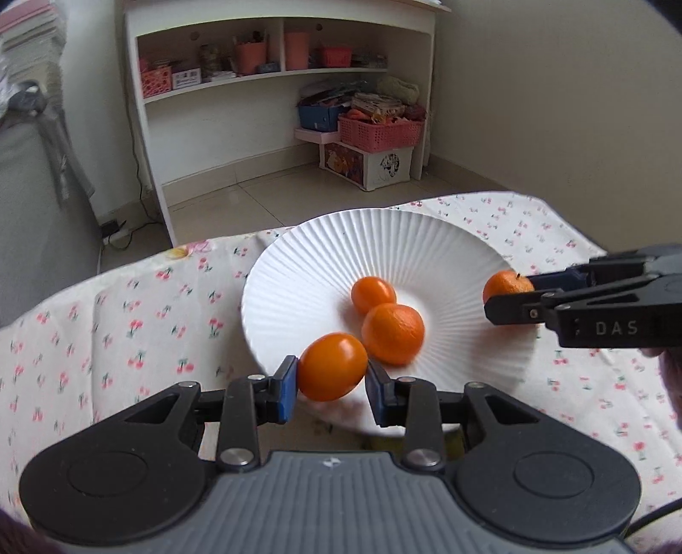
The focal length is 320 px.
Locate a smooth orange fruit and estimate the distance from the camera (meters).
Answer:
(333,366), 0.139 meters

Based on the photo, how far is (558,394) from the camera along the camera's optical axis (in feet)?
0.613

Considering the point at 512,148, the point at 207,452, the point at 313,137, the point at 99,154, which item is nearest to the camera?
the point at 207,452

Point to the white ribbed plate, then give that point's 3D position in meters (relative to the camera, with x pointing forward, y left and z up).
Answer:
(426, 243), at (0.276, -0.086, 0.044)

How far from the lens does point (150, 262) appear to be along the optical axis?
0.954 feet

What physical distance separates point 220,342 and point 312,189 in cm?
101.2

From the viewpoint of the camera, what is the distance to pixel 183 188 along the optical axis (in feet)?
3.530

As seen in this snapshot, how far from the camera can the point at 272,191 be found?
1.144 m

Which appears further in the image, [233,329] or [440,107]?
[440,107]

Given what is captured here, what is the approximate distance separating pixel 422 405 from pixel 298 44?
1153mm

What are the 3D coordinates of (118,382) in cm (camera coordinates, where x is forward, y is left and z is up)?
(19.3, 16.0, -6.9)

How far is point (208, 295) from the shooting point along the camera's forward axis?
26.2 cm

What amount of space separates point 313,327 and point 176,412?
0.149 m

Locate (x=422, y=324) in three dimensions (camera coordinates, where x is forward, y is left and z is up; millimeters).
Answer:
(200, -59, -21)

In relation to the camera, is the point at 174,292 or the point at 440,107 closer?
the point at 174,292

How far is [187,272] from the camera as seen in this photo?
281mm

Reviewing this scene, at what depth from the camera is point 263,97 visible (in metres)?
1.052

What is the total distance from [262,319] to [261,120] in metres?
1.170

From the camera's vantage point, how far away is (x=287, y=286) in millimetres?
236
